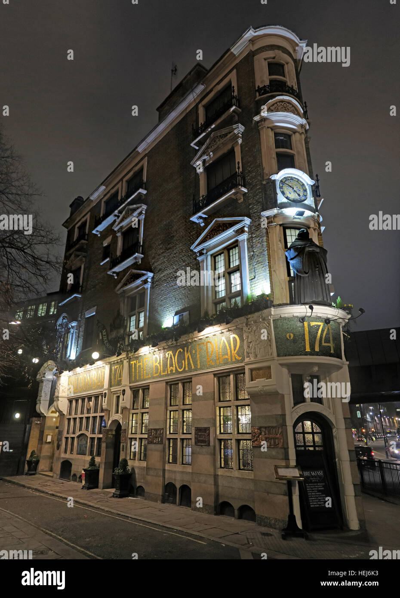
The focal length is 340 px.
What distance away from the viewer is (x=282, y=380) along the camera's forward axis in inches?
416

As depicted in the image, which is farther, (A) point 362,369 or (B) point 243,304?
(A) point 362,369

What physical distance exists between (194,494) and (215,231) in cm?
1039

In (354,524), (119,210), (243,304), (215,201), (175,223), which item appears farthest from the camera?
(119,210)

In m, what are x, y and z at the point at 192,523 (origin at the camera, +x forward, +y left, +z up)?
(10.40, 0.24, -6.82)

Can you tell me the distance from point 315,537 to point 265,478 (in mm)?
1890

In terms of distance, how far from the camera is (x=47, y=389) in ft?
82.6

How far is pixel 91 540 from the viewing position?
862 cm

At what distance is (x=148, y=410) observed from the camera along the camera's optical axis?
53.0ft

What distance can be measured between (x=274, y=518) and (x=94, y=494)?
30.7 ft

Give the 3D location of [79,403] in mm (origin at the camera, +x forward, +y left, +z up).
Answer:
(21781, 7643, -6632)

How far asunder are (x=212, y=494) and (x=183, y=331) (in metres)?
6.08

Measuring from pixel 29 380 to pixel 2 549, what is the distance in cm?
2309

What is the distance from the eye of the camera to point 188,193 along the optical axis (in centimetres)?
1800

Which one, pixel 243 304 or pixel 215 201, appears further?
pixel 215 201

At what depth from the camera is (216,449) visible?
12.2 m

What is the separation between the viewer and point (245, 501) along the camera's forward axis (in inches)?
428

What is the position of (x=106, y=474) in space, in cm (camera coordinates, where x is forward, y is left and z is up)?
(1695, 465, -869)

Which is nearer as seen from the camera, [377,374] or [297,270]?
[297,270]

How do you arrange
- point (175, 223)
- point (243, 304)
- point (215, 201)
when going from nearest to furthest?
point (243, 304) < point (215, 201) < point (175, 223)

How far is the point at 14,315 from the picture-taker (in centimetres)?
1129

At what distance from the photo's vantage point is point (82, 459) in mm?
19781

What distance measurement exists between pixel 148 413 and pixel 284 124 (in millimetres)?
14102
